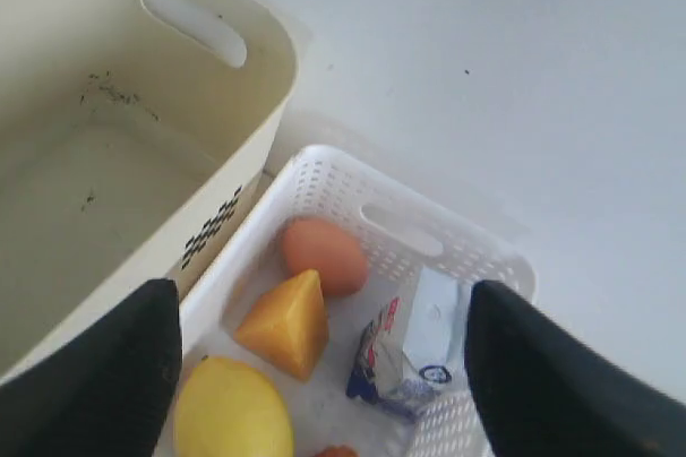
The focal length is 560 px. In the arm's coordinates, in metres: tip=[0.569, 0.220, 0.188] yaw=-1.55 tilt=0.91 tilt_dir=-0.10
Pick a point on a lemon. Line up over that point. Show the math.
Lemon: pixel (231, 413)
Spot straight below the gripper: (260, 420)
Error right in the picture ≈ -0.014 m
Error up in the picture ≈ 0.003 m
Picture right, in the arm's axes = (cos(yaw), sin(yaw)) = (cos(-1.55), sin(-1.55)) = (0.021, -1.000)
Picture up, in the arm's axes = (-sin(yaw), cos(yaw)) = (1.000, 0.021)
Move = error right · picture right + error up · picture up = -0.014 · (0.021, -1.000) + 0.003 · (1.000, 0.021) = (0.003, 0.014) m
Goal = tip + move = (0.569, 0.220) + (0.003, 0.014) = (0.572, 0.234) m
Distance to move = √(0.003² + 0.014²) = 0.014 m
Lined up to begin with (within 0.02 m)? 0.014 < 0.02, so yes
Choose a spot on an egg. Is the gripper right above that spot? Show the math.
Egg: pixel (315, 243)
Spot straight below the gripper: (260, 420)
Error right in the picture ≈ 0.028 m
Error up in the picture ≈ 0.099 m
Picture right, in the arm's axes = (cos(yaw), sin(yaw)) = (cos(-1.55), sin(-1.55)) = (0.021, -1.000)
Picture up, in the arm's axes = (-sin(yaw), cos(yaw)) = (1.000, 0.021)
Move = error right · picture right + error up · picture up = 0.028 · (0.021, -1.000) + 0.099 · (1.000, 0.021) = (0.100, -0.026) m
Goal = tip + move = (0.569, 0.220) + (0.100, -0.026) = (0.669, 0.194) m
Distance to move = √(0.100² + (-0.026)²) = 0.103 m
Lined up (within 0.02 m)? 0.103 ≥ 0.02, so no
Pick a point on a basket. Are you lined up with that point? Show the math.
Basket: pixel (405, 232)
Spot straight below the gripper: (260, 420)
Error right in the picture ≈ 0.080 m
Error up in the picture ≈ 0.104 m
Picture right, in the arm's axes = (cos(yaw), sin(yaw)) = (cos(-1.55), sin(-1.55)) = (0.021, -1.000)
Picture up, in the arm's axes = (-sin(yaw), cos(yaw)) = (1.000, 0.021)
Move = error right · picture right + error up · picture up = 0.080 · (0.021, -1.000) + 0.104 · (1.000, 0.021) = (0.106, -0.078) m
Goal = tip + move = (0.569, 0.220) + (0.106, -0.078) = (0.675, 0.142) m
Distance to move = √(0.106² + (-0.078)²) = 0.132 m
Lined up (within 0.02 m)? 0.132 ≥ 0.02, so no
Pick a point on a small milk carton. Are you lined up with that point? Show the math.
Small milk carton: pixel (410, 356)
Spot straight below the gripper: (260, 420)
Error right in the picture ≈ 0.058 m
Error up in the picture ≈ 0.022 m
Picture right, in the arm's axes = (cos(yaw), sin(yaw)) = (cos(-1.55), sin(-1.55)) = (0.021, -1.000)
Picture up, in the arm's axes = (-sin(yaw), cos(yaw)) = (1.000, 0.021)
Move = error right · picture right + error up · picture up = 0.058 · (0.021, -1.000) + 0.022 · (1.000, 0.021) = (0.023, -0.058) m
Goal = tip + move = (0.569, 0.220) + (0.023, -0.058) = (0.592, 0.162) m
Distance to move = √(0.023² + (-0.058)²) = 0.062 m
Lined up (within 0.02 m)? 0.062 ≥ 0.02, so no
